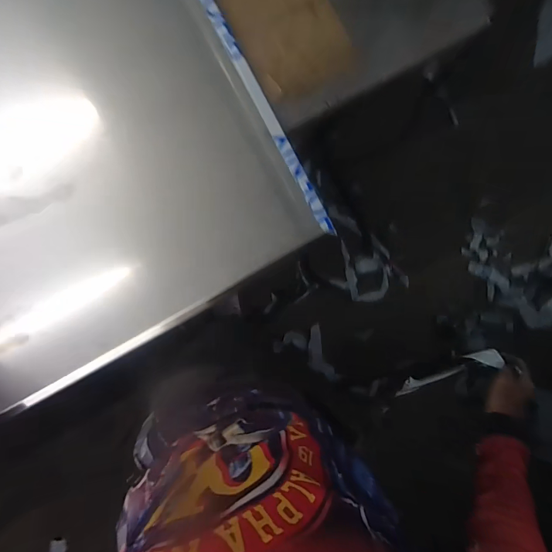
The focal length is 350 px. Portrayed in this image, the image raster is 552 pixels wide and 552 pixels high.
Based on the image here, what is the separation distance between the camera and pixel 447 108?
136.6 cm

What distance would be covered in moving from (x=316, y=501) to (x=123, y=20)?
74.7 cm

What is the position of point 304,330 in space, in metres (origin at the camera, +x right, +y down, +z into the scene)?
(0.115, 0.221, 1.422)

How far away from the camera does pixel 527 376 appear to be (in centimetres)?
56.7

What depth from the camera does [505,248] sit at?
5.027 feet

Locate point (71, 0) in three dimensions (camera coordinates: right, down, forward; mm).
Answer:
(-330, -446, 570)

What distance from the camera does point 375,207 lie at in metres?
1.451

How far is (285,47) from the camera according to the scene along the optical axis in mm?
609

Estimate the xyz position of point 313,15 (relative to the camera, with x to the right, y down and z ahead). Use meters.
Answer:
(0.064, -0.448, 0.606)

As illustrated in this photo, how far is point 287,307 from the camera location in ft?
4.643

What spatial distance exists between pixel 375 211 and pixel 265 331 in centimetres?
66.7

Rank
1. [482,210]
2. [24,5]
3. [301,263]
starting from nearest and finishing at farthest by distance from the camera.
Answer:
[24,5]
[301,263]
[482,210]

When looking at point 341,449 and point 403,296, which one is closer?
point 341,449

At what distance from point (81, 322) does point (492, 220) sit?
162.3cm

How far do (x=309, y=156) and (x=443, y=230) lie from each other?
0.648 metres

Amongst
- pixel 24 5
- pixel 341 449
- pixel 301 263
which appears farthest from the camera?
pixel 301 263

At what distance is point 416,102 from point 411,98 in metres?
0.027

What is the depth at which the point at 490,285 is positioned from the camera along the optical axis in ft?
4.972

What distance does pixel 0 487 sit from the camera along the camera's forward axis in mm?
1263

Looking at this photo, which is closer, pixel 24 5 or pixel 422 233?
pixel 24 5

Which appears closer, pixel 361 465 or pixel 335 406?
pixel 361 465

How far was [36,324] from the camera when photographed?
1.949 ft

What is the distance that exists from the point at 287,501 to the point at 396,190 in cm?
137.9
